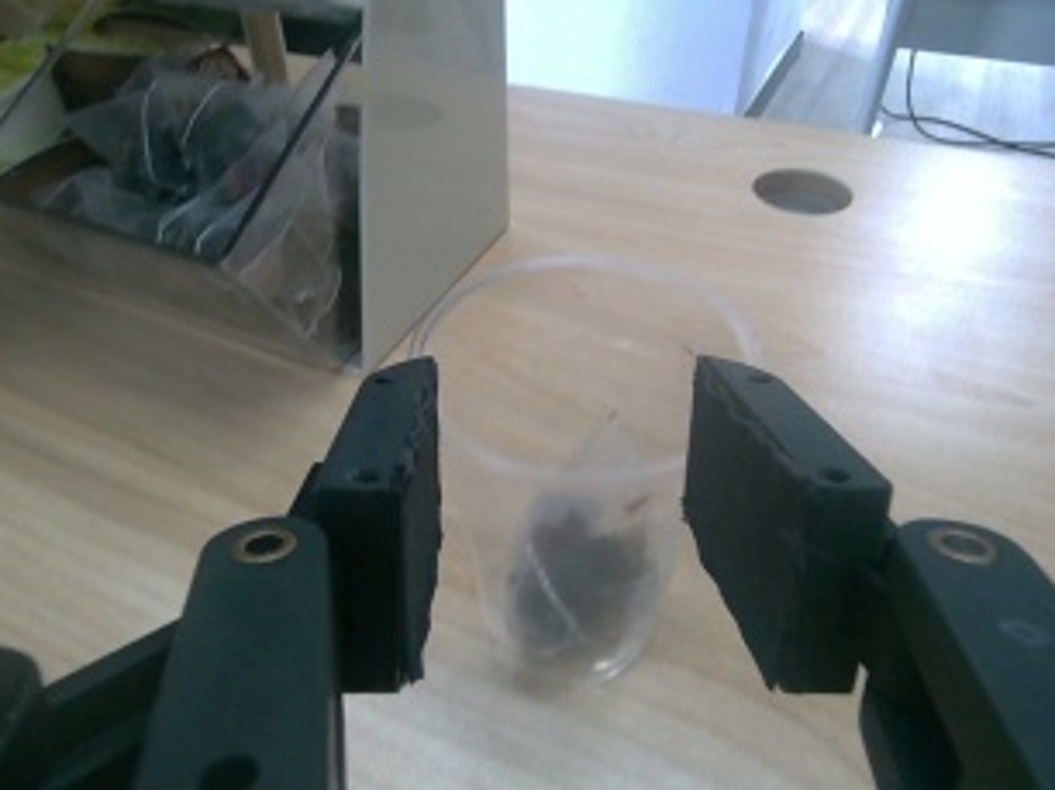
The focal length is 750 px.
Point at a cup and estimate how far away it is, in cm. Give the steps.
Location: (567, 339)
Opposite edges: (483, 615), (618, 260)
Size in the image = sqrt((618 - 483)^2 + (615 - 260)^2) = 380 px
True size ≈ 9.8 cm
Distance = focal length * true size / size in the image = 750 * 9.8 / 380 = 19.3 cm
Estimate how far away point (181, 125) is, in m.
0.286
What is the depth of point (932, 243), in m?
0.350
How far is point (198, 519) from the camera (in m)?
0.241
